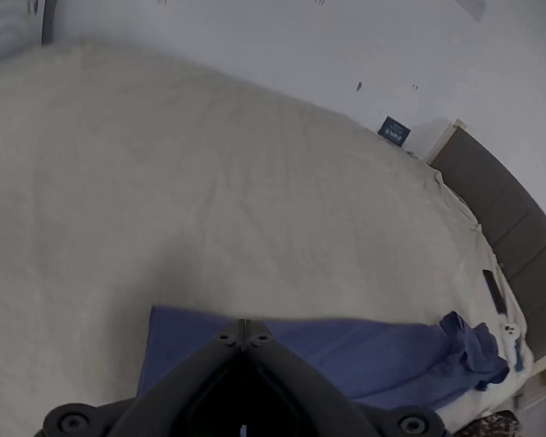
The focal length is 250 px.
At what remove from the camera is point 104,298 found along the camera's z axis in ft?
0.640

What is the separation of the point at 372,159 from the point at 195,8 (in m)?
0.952

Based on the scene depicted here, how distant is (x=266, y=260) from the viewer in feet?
1.047

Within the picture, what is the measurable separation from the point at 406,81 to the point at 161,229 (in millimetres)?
1286

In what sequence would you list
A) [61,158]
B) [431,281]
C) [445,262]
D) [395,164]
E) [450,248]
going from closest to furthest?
[61,158]
[431,281]
[445,262]
[450,248]
[395,164]

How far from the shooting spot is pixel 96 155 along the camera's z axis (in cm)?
30.8

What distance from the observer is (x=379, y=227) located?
0.506m

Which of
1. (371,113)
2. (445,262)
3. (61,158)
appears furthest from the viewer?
(371,113)

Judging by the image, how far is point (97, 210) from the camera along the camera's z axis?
253 millimetres

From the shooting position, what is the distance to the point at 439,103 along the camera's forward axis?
1066 mm

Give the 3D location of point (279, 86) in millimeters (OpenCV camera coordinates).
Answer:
(40, -605, 1041)

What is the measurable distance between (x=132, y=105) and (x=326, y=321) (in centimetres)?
54.5

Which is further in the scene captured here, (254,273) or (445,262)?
(445,262)

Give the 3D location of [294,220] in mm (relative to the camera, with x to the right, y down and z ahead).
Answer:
(35, 3, 396)

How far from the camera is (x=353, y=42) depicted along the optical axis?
89.4cm

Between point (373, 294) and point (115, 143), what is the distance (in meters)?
0.485

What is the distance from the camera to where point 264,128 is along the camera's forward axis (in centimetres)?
59.2

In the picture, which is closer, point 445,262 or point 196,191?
point 196,191

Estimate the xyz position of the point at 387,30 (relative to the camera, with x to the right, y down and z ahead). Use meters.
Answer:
(0.547, -0.837, 0.842)

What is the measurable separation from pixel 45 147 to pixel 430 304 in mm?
745

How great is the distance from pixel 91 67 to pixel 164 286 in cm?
73.3

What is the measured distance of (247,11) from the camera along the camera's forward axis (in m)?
0.797

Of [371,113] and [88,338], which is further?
[371,113]
